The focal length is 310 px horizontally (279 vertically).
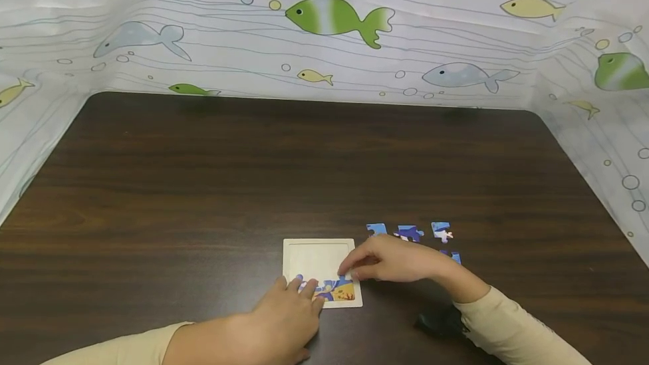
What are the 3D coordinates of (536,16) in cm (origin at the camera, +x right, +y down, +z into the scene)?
(31.8, -27.6, 45.5)

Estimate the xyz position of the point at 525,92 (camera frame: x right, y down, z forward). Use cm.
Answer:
(43.8, -21.7, 67.1)

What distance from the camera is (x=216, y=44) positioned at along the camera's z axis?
521 mm

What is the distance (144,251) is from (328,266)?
26.4 cm

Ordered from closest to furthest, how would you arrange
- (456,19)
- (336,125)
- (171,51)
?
1. (456,19)
2. (171,51)
3. (336,125)

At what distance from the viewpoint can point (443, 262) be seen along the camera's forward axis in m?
0.38

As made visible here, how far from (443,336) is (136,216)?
0.47 meters

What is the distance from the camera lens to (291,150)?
0.60m

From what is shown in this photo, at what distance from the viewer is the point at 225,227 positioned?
0.48 m

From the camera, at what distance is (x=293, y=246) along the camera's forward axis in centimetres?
46.6

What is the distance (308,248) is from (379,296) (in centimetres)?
12.6

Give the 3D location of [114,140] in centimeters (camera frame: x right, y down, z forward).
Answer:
(-39.0, -8.6, 55.9)

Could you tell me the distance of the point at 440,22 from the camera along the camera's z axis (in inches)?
18.76

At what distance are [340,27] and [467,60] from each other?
23.2 cm

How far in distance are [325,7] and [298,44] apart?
0.08m

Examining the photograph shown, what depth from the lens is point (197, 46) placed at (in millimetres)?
528

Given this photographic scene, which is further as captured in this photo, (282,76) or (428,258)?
(282,76)

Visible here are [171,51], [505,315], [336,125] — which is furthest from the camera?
[336,125]

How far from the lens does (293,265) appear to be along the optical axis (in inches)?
17.90

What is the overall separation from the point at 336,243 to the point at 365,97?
13.64 inches

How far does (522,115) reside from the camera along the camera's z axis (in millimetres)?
726

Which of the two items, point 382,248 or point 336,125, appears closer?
point 382,248
